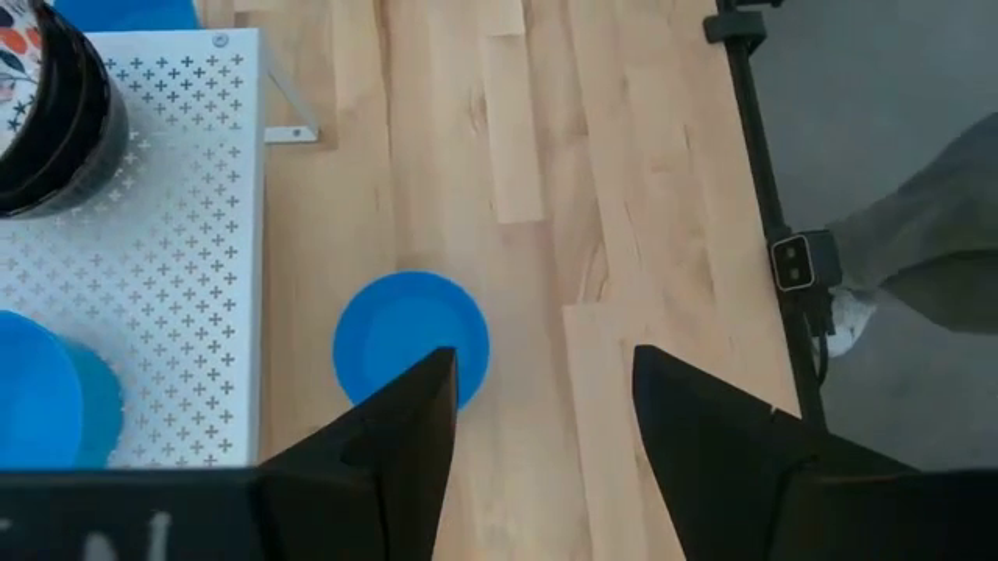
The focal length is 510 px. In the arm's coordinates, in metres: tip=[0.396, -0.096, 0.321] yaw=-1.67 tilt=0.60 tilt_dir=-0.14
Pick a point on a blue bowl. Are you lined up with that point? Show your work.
Blue bowl: pixel (414, 314)
Going straight down, the gripper lands at: (505, 405)
Error right in the image ~ -0.078 m
Error up in the image ~ 0.077 m
Image right, in the arm's axes = (cos(yaw), sin(yaw)) = (cos(-1.67), sin(-1.67)) = (-0.099, -0.995)
Image up, in the arm's axes = (-sin(yaw), cos(yaw)) = (0.995, -0.099)
Move = error right * image right + error up * image up = -0.078 * (-0.099, -0.995) + 0.077 * (0.995, -0.099) = (0.084, 0.070) m
New position = tip + move = (0.396, -0.096) + (0.084, 0.070) = (0.480, -0.026) m
Length of the move = sqrt(0.084**2 + 0.070**2) = 0.109 m
Lined up (within 0.02 m)? 0.109 >= 0.02, so no
